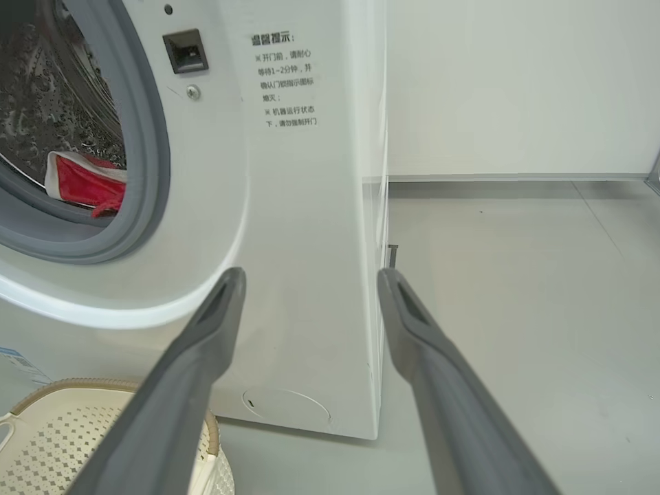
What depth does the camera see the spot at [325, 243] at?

Roughly 21.6 centimeters from the viewpoint.

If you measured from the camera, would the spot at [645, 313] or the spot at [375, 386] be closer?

The spot at [375, 386], it seems.

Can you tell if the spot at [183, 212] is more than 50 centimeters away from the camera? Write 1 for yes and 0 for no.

0

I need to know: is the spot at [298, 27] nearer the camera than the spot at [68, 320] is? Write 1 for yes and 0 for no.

1

